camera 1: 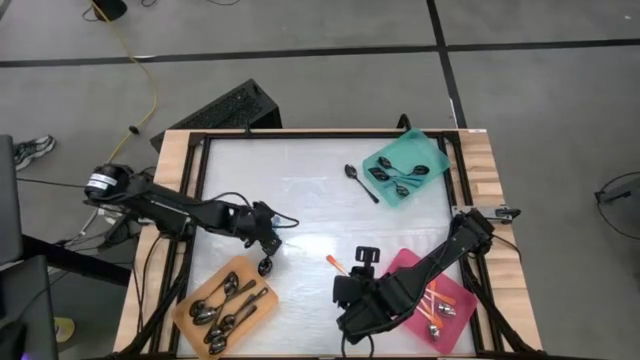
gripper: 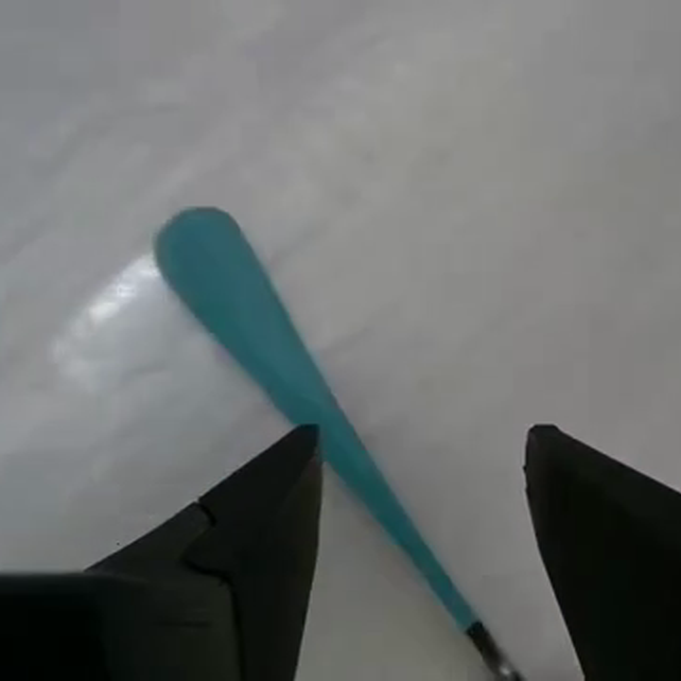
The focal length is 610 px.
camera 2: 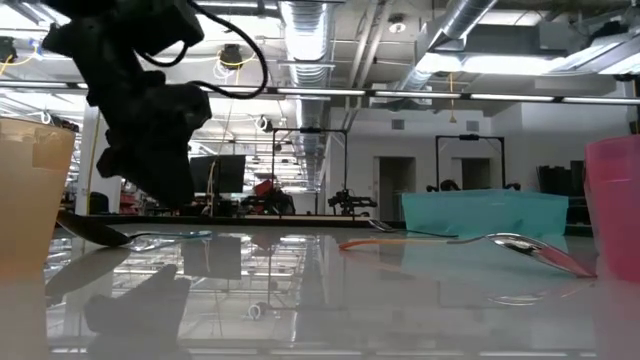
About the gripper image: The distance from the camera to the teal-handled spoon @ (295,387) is 5 inches.
